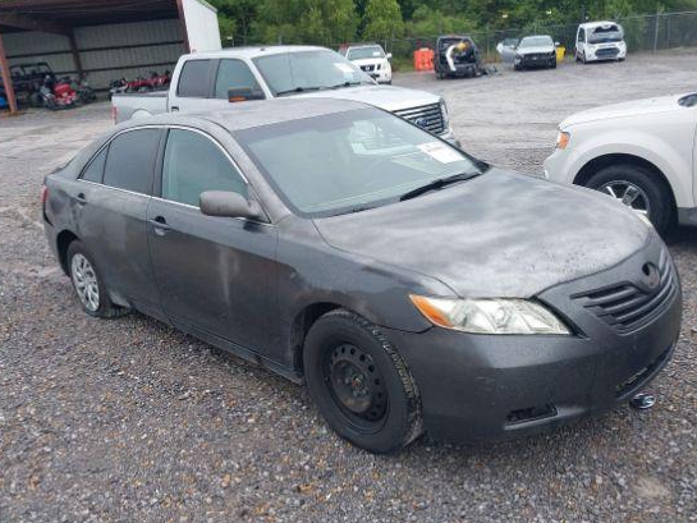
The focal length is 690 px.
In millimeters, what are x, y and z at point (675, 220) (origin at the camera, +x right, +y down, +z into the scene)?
(2804, -350, 5871)

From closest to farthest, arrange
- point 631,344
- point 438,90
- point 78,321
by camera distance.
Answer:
point 631,344
point 78,321
point 438,90

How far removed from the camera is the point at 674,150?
18.3ft

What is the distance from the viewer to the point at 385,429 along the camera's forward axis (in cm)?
321

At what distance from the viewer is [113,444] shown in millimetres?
3745

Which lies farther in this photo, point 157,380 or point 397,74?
point 397,74

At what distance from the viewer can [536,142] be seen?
11.7 m

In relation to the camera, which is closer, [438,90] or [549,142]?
[549,142]

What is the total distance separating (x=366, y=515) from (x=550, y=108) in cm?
1548

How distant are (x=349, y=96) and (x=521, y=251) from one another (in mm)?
6156

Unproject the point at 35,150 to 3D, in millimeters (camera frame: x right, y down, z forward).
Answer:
(-7624, -2707, 16762)

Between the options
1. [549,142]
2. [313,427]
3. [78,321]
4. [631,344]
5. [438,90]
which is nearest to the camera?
[631,344]

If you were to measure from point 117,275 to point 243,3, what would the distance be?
4812 cm

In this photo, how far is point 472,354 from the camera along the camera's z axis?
2.83 metres

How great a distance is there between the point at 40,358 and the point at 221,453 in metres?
2.07

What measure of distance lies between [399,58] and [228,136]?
1598 inches

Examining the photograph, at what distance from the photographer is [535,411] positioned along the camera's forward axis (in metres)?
2.94

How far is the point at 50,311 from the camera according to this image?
5.82 meters

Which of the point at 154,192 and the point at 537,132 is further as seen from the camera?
the point at 537,132

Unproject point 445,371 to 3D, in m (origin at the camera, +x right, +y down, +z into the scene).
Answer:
(0.41, 0.46, 2.90)

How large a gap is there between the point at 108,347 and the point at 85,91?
97.8ft

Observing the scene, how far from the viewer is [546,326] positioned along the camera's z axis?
2876 millimetres

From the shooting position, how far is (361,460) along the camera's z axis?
11.1 feet
